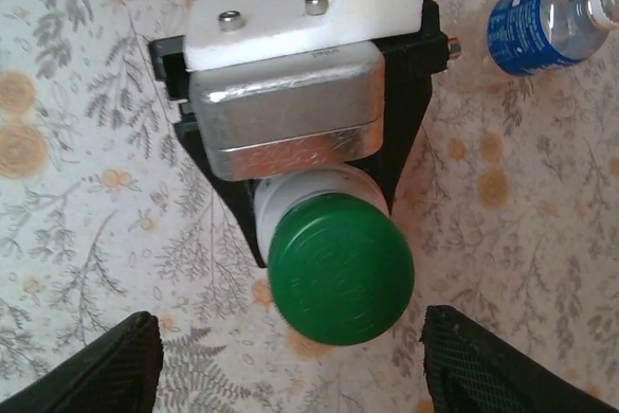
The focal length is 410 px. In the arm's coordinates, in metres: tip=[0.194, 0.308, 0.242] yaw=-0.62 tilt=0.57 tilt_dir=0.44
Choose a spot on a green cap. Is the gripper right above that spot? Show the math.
Green cap: at (341, 269)
Where the gripper would land: (275, 311)
Gap right in the image: about 0.016 m
Gap up in the image: about 0.012 m
Image right, in the arm's axes = (cos(yaw), sin(yaw)) = (cos(-0.62), sin(-0.62)) = (0.814, -0.581)
Image up, in the arm's axes = (-sin(yaw), cos(yaw)) = (0.581, 0.814)
Move = gap right * image right + gap up * image up = 0.016 * (0.814, -0.581) + 0.012 * (0.581, 0.814) = (0.020, 0.000) m
New position = tip + move = (0.194, 0.308) + (0.020, 0.000) = (0.214, 0.308) m
Distance to move = sqrt(0.020^2 + 0.000^2) = 0.02000 m
Lined up (within 0.02 m)? 0.02000 >= 0.02, so no
